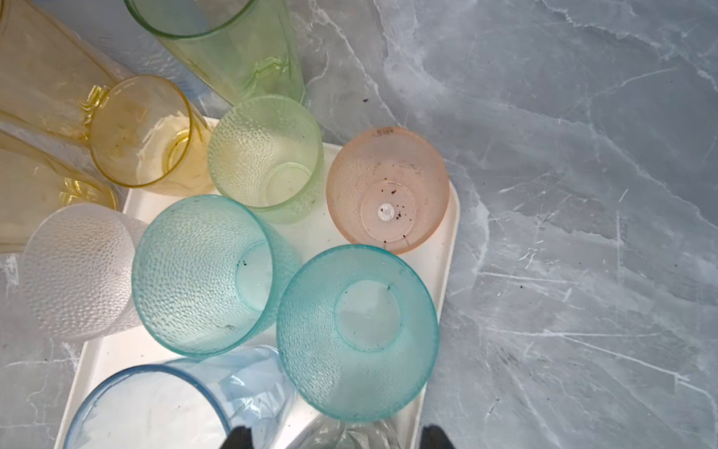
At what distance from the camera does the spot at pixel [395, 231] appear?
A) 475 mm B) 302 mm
B
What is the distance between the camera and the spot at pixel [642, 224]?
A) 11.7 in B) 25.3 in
A
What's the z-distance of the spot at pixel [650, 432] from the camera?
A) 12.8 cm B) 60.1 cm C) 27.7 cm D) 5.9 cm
C
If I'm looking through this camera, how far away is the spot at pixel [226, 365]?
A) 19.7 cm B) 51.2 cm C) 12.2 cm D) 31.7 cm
A
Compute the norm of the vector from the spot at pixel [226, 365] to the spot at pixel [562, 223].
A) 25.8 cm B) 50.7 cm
A
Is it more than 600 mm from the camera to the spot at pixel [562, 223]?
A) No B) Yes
A
